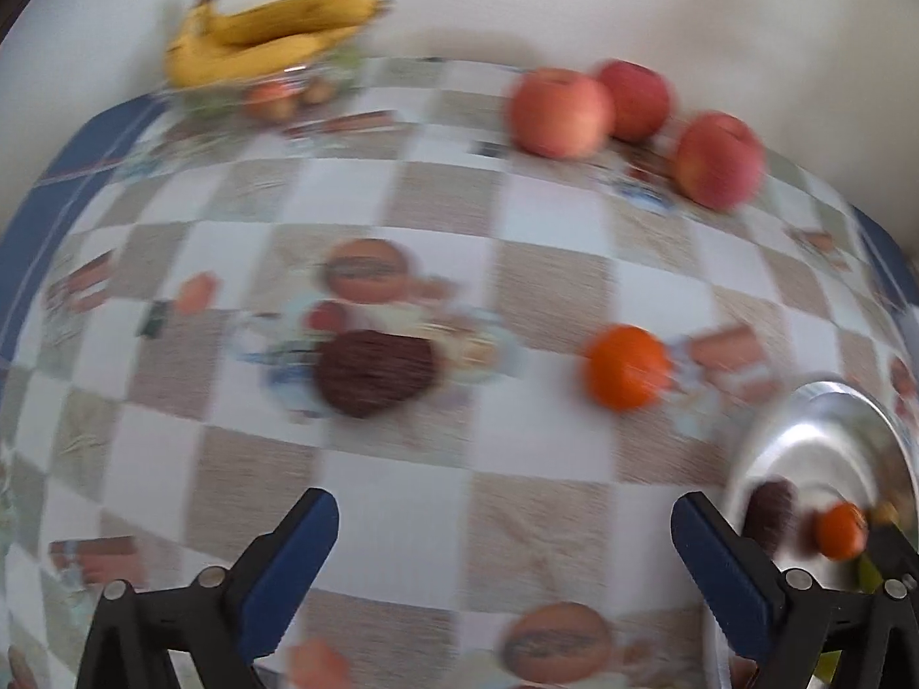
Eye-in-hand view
To tow the orange at pixel (626, 363) toward the nearer side edge of the picture, do you pull it left? -> No.
To slide the orange at pixel (626, 363) toward the dark brown wrinkled fruit at pixel (365, 372), which way do I push it, left or right, from the camera's view? -> Left.
